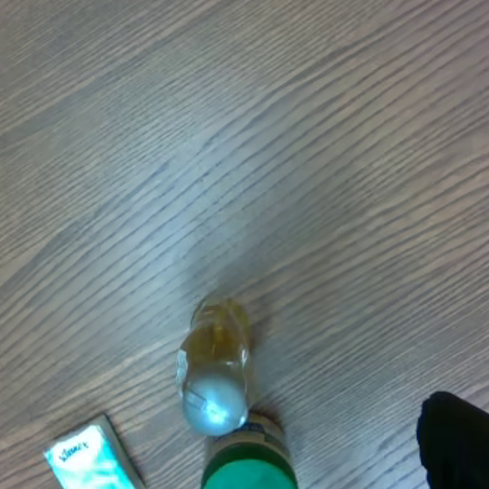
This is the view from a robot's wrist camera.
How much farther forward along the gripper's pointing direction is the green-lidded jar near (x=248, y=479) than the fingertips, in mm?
The forward distance from the fingertips along the gripper's axis to the green-lidded jar near (x=248, y=479) is 144mm.

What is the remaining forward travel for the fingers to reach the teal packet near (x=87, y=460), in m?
The fingertips would draw even with the teal packet near (x=87, y=460) after a forward move of 0.198m.

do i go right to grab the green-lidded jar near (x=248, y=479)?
yes

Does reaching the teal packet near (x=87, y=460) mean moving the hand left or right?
To line up with the teal packet near (x=87, y=460), the gripper must shift left.

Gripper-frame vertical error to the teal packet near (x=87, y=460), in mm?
The gripper's vertical error to the teal packet near (x=87, y=460), expressed in its own frame, is 244mm down.

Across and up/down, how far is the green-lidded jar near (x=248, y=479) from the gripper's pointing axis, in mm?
The in-plane displacement from the gripper axis to the green-lidded jar near (x=248, y=479) amounts to 36mm to the right and 198mm down.

